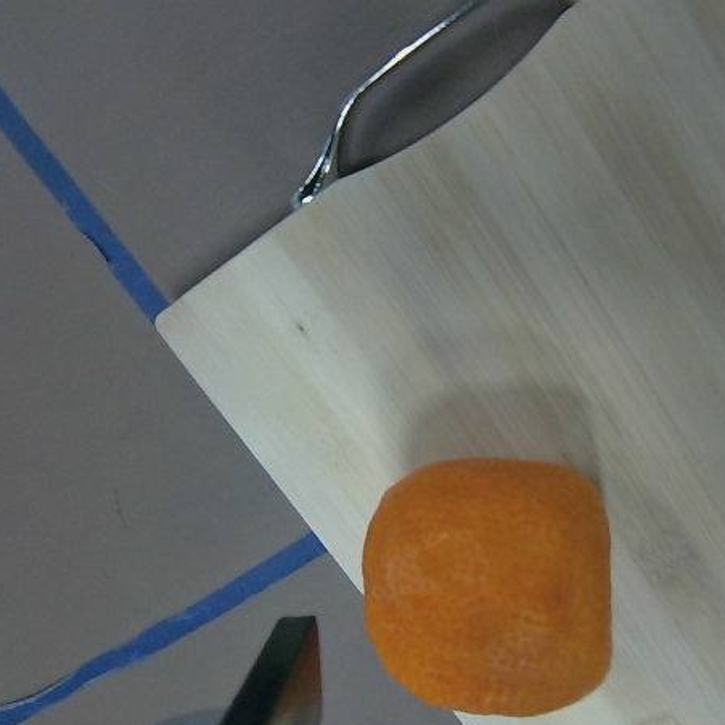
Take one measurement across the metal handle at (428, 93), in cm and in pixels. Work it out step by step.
True size ≈ 2.3 cm
Endpoints: (398, 53), (449, 120)
Size in the image = √((449 - 398)² + (120 - 53)²) = 84 px
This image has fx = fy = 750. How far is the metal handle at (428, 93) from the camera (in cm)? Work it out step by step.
Distance = focal length · true size / size in the image = 750 · 2.3 / 84 = 20.5 cm
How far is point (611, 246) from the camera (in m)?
0.21
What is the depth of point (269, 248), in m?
0.23
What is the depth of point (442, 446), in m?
0.24
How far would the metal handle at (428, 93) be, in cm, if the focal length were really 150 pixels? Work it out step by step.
Distance = focal length · true size / size in the image = 150 · 2.3 / 84 = 4.1 cm
